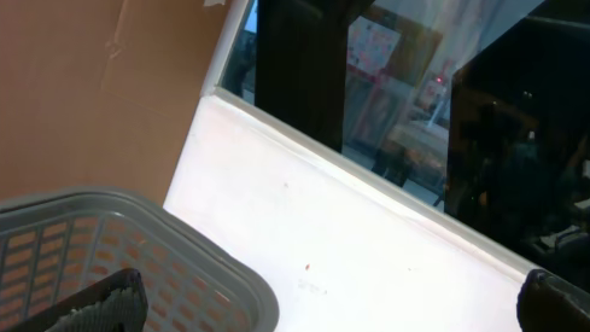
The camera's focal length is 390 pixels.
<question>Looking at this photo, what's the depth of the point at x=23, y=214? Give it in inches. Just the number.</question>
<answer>17.4</answer>
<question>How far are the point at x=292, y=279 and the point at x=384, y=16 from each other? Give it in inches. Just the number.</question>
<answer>20.2</answer>
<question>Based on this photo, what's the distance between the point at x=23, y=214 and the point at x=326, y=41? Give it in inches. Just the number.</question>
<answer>20.6</answer>
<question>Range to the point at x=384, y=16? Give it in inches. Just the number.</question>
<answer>26.1</answer>
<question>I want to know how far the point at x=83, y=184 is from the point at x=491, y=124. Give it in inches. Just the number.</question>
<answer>26.2</answer>
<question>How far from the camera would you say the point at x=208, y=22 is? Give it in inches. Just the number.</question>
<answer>27.8</answer>
